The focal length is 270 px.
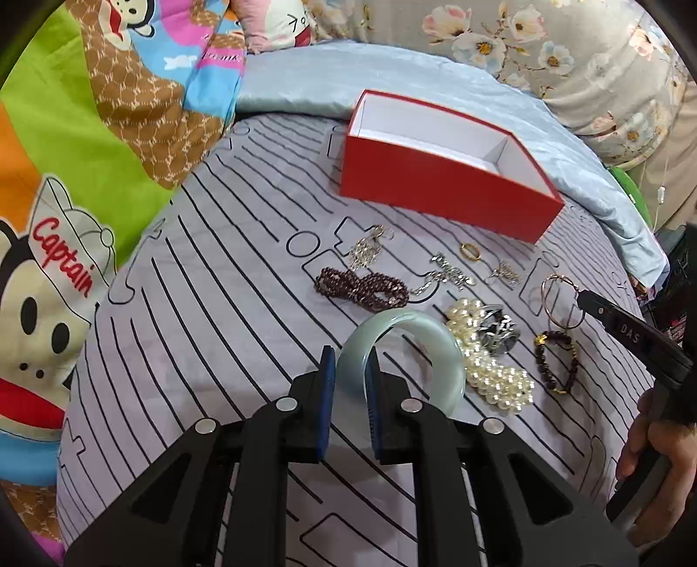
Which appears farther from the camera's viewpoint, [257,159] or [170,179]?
[170,179]

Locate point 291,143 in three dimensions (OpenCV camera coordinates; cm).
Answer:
(-7.1, -17.3, 29.7)

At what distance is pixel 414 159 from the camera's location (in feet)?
0.663

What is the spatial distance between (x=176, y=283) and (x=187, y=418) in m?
0.098

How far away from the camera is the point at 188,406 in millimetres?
129

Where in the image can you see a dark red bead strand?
(362, 290)

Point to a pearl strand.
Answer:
(499,382)

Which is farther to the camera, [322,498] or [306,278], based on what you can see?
[306,278]

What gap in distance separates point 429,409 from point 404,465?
89 mm

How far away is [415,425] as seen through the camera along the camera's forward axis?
2.62 inches

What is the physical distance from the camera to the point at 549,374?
16.3cm

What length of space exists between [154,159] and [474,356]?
43.0 cm

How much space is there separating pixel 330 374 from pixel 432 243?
0.168 m

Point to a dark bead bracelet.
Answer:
[558, 362]

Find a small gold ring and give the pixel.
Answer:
(471, 252)

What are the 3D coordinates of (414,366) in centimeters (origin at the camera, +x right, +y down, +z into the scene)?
(4.3, 5.4, 16.4)

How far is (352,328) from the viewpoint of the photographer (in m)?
0.175

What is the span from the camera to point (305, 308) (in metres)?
0.177

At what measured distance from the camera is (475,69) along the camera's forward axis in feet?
2.396

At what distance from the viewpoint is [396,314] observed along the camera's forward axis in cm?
12.6

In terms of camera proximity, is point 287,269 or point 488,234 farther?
point 488,234
